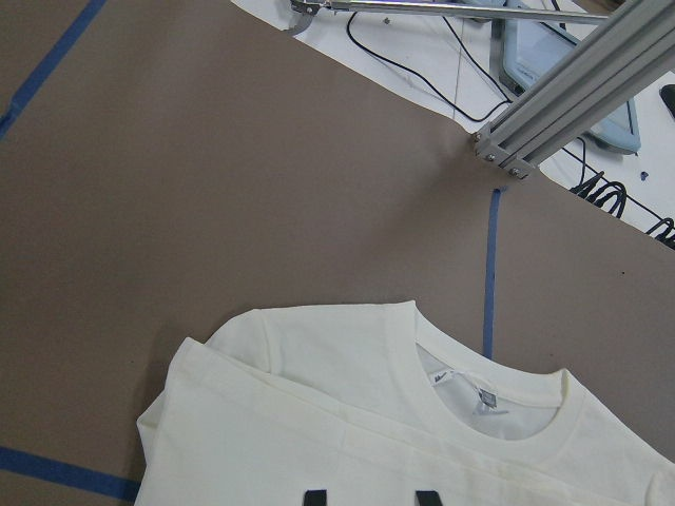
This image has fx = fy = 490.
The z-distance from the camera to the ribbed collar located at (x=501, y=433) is 15.3 inches.
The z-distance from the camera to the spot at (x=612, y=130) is 32.6 inches.
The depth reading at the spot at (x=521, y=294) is 18.3 inches.
